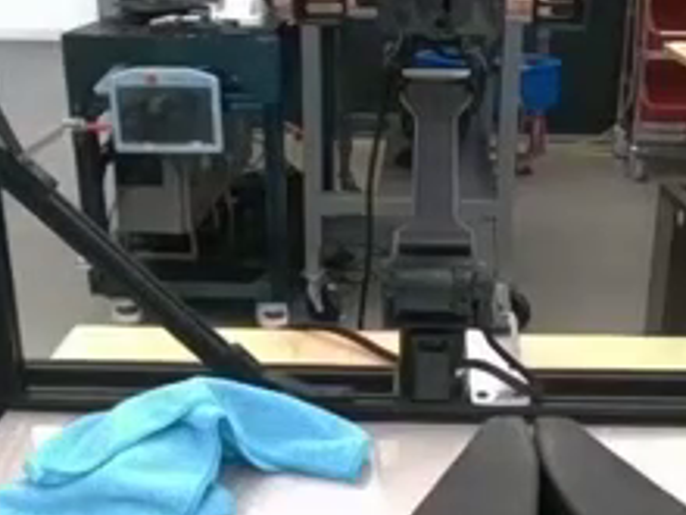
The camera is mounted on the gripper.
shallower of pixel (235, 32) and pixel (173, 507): Pixel (173, 507)
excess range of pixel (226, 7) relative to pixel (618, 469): 267 cm
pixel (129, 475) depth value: 70 cm
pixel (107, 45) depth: 258 cm
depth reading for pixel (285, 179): 266 cm
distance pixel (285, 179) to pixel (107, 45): 54 cm
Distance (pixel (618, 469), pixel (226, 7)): 277 cm
